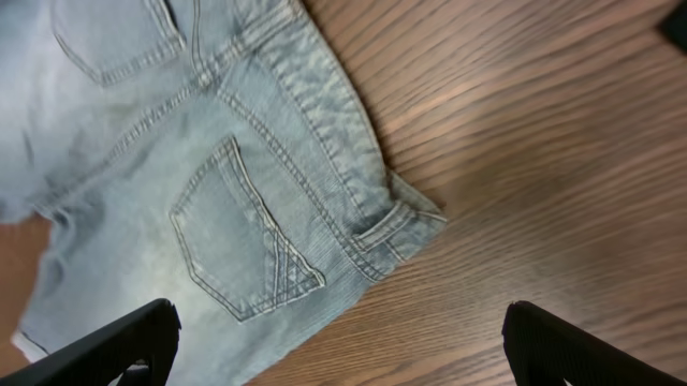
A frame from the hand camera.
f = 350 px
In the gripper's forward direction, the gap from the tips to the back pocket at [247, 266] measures 7 in.
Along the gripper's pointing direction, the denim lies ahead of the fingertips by 8 in.
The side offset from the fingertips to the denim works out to 5 in to the left.
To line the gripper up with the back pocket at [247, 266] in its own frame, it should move 3 in to the left and 4 in down.
